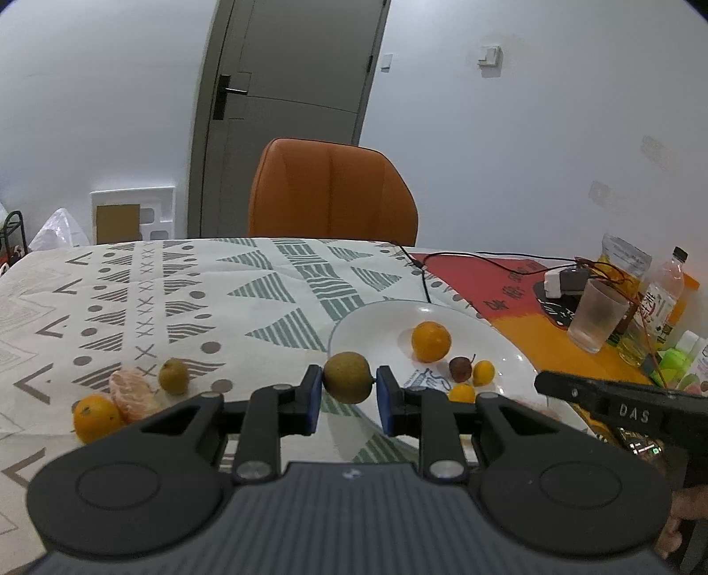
What's the camera depth reading for the white plate at (x=376, y=323)? Answer: 32.9 cm
Between point (x=587, y=307) and the brownish-green fruit at (x=347, y=377), which is further from where the shot was taken? Answer: Point (x=587, y=307)
Which has the larger distance to the camera, point (x=604, y=332) or point (x=368, y=132)? Answer: Point (x=368, y=132)
